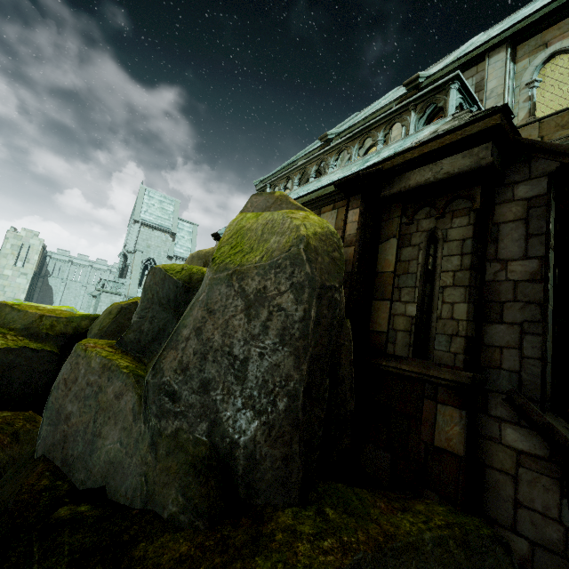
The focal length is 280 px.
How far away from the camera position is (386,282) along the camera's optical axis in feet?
19.3

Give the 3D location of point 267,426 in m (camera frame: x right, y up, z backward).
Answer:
(-0.17, -1.35, -2.71)

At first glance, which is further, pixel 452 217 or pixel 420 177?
pixel 420 177

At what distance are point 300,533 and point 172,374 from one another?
1.86 metres

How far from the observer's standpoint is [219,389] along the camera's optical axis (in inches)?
113

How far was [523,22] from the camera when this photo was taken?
7871 millimetres

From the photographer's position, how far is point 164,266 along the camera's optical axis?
4.10 meters

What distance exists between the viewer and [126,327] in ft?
22.3

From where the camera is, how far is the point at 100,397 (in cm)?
337

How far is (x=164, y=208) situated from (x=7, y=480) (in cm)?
4132

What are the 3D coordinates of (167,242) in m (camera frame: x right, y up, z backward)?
(-16.17, 5.84, -39.34)

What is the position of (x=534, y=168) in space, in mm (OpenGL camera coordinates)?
(4110, 1905, -4672)

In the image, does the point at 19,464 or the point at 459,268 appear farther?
the point at 459,268

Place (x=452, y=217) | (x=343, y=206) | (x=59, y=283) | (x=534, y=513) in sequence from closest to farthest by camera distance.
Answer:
(x=534, y=513), (x=452, y=217), (x=343, y=206), (x=59, y=283)

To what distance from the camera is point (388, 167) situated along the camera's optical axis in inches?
241

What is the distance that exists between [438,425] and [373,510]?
84.9 inches

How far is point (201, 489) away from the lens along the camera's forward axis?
2.52 meters

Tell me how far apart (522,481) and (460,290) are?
9.04 ft

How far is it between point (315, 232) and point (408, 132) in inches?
246

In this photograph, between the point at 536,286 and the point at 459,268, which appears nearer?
the point at 536,286

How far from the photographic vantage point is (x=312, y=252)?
116 inches

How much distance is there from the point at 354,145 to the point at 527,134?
448cm

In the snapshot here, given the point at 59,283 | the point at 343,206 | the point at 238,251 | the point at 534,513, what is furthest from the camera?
the point at 59,283
